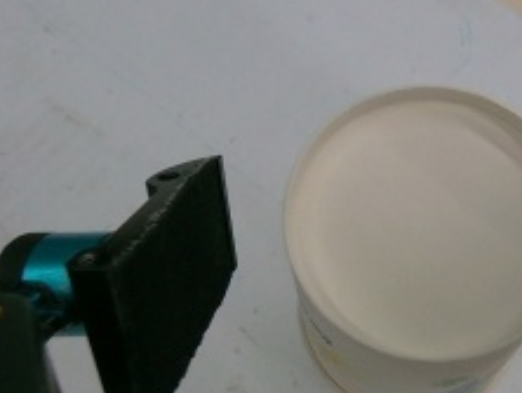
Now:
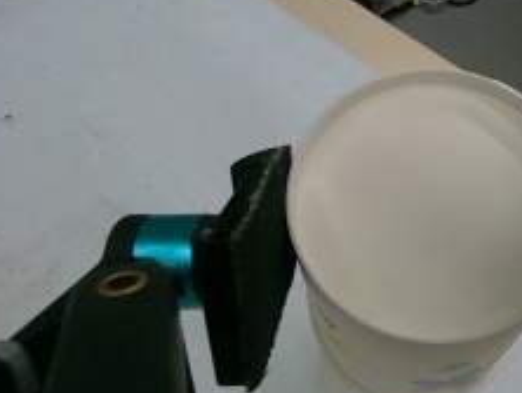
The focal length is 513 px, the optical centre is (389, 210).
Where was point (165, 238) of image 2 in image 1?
on the gripper
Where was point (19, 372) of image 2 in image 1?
on the gripper
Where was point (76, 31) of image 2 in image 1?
out of view
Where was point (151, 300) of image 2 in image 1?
on the gripper
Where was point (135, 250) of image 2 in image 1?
on the gripper
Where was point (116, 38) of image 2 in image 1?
out of view
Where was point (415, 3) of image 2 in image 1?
out of view
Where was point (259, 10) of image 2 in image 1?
out of view
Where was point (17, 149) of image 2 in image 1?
out of view
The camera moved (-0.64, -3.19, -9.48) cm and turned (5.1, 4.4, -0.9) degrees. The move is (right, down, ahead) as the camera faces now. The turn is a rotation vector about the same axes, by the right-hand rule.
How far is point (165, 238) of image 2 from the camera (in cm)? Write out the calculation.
In image 1: it moves with the camera, so can't triangulate
Depth by eye ≈ 8.3 cm
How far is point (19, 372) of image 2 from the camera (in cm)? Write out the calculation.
In image 1: it moves with the camera, so can't triangulate
Depth by eye ≈ 6.5 cm
